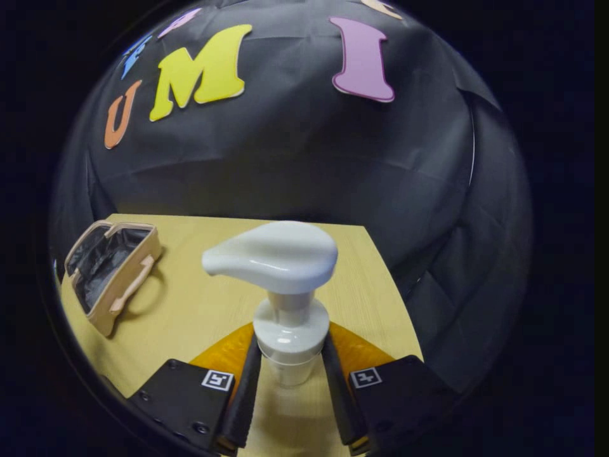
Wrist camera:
The pump bottle located at <286, 298> appears at a camera distance of 3.3 inches.
Out of point <320, 144> and point <308, 252>, the one further from the camera is point <320, 144>.
Relative to the camera, point <252, 182> sits at a depth of 22.9 inches.
In the comparison between point <346, 126> and point <249, 190>, the closer to the camera is point <346, 126>.
Seen from the camera, point <300, 340> lies at a depth of 3.8 inches.
The image puts point <257, 94> at a depth of 17.1 inches.
